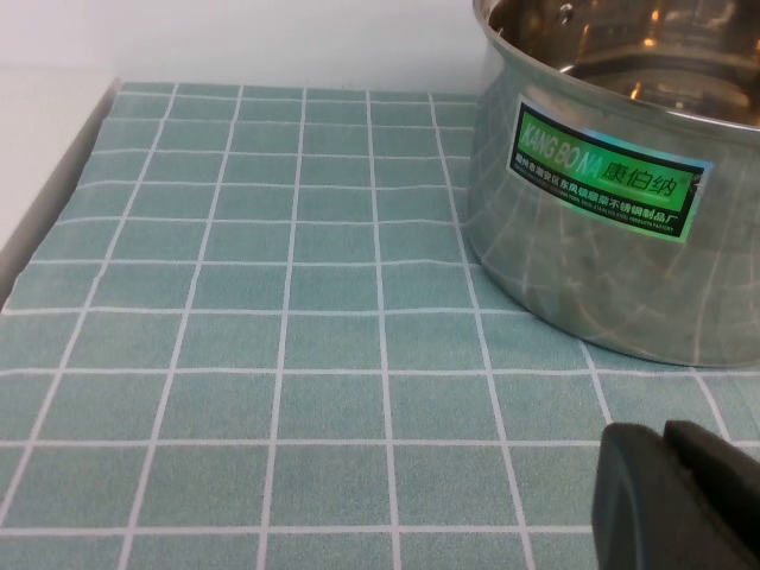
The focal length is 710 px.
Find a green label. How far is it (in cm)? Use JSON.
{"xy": [606, 183], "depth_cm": 30.4}
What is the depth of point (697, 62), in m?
0.472
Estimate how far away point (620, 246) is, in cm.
31.7
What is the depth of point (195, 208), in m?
0.446
